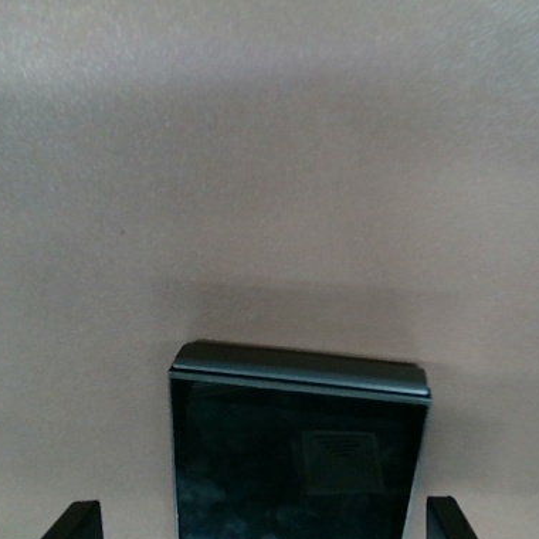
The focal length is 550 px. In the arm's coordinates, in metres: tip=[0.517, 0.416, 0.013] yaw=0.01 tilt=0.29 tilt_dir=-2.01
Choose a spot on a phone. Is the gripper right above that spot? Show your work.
Phone: pixel (298, 471)
Going straight down, the gripper lands at: (265, 508)
Error right in the image ≈ 0.010 m
Error up in the image ≈ 0.015 m
Image right, in the arm's axes = (cos(yaw), sin(yaw)) = (cos(0.01), sin(0.01)) = (1.000, 0.010)
Image up, in the arm's axes = (-sin(yaw), cos(yaw)) = (-0.010, 1.000)
Move = error right × image right + error up × image up = 0.010 × (1.000, 0.010) + 0.015 × (-0.010, 1.000) = (0.010, 0.015) m
Goal = tip + move = (0.517, 0.416) + (0.010, 0.015) = (0.527, 0.431) m
Length of the move = √(0.010² + 0.015²) = 0.018 m
Lined up (within 0.02 m)? 0.018 < 0.02, so yes
